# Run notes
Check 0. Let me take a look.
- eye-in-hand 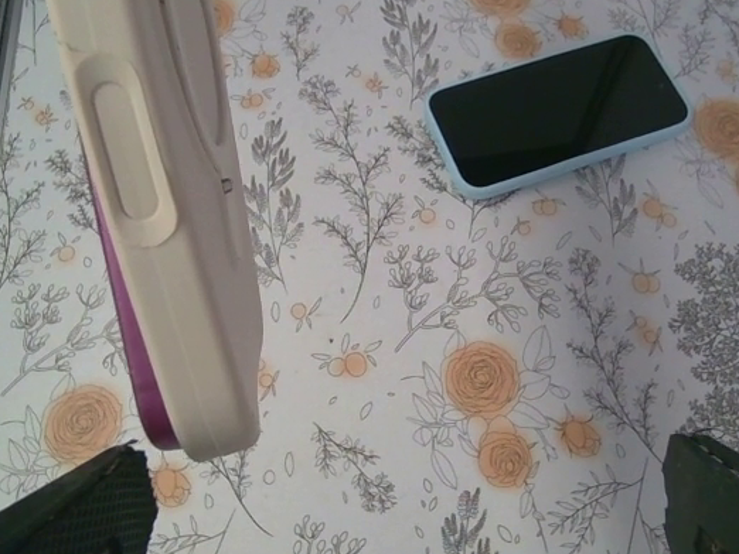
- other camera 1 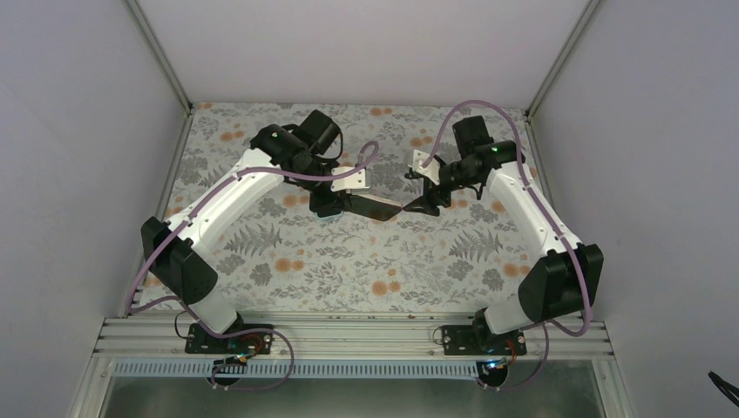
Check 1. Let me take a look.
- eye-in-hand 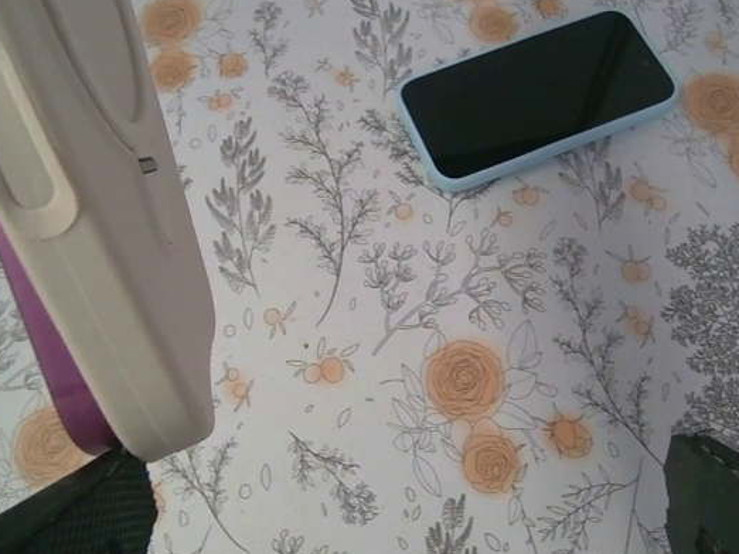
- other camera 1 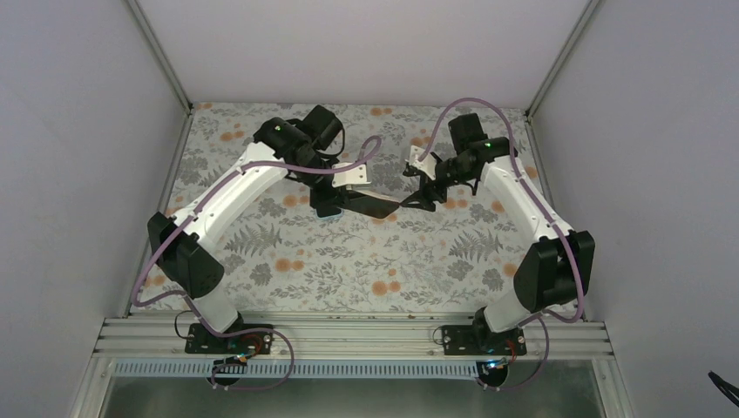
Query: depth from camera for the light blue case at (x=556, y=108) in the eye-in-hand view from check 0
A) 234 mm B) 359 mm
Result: B)
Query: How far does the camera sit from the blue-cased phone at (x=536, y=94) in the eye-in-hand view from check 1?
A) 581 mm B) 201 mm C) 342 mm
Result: C)
